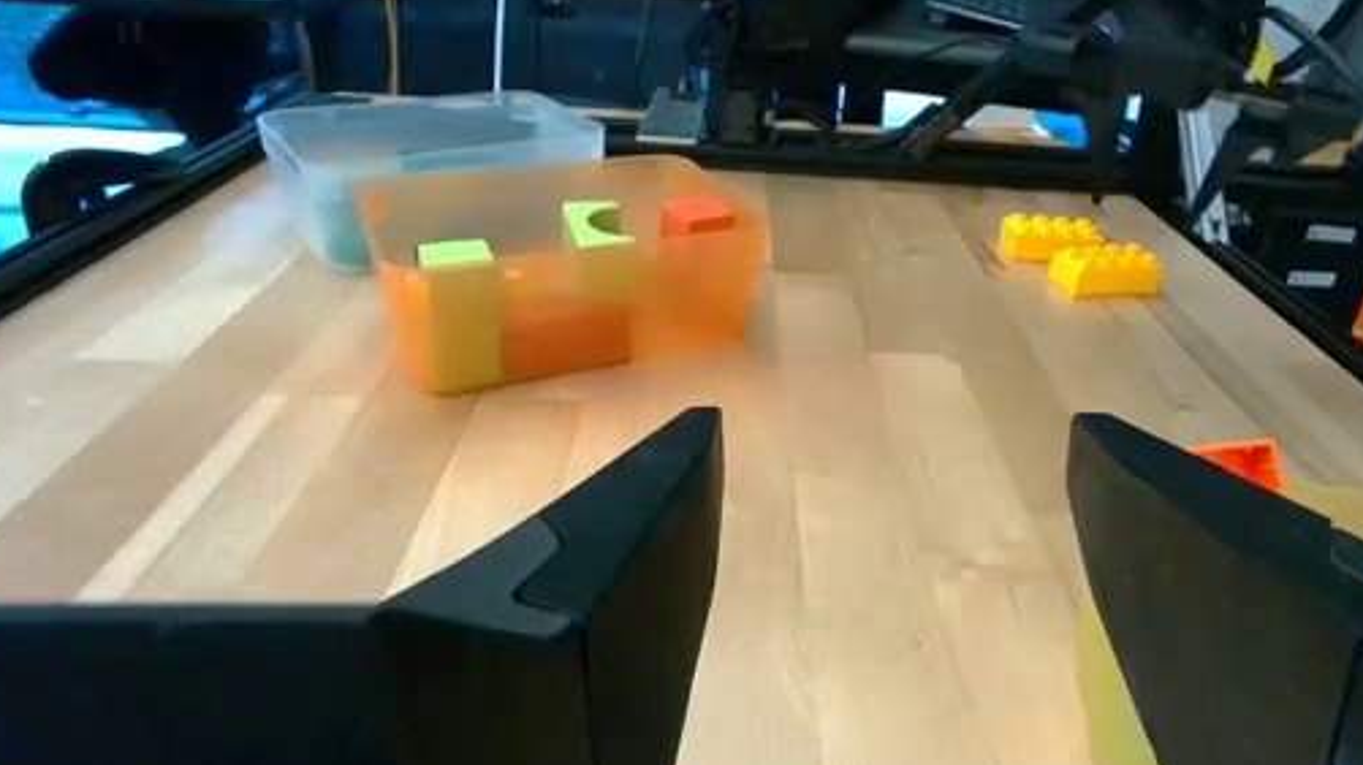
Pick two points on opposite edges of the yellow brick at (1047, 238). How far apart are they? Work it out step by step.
Real size ~ 7.0 cm
Edges: (1000, 238), (1103, 238)
Size in pixels = 1103 - 1000 = 103 px
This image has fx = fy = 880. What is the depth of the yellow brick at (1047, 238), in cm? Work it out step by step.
Depth = focal length * real size / size in pixels = 880 * 7.0 / 103 = 59.8 cm
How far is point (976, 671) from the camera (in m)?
0.283
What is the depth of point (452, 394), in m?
0.403
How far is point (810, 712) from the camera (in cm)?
26.5
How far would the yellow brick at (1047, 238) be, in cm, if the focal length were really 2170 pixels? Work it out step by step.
Depth = focal length * real size / size in pixels = 2170 * 7.0 / 103 = 147.5 cm
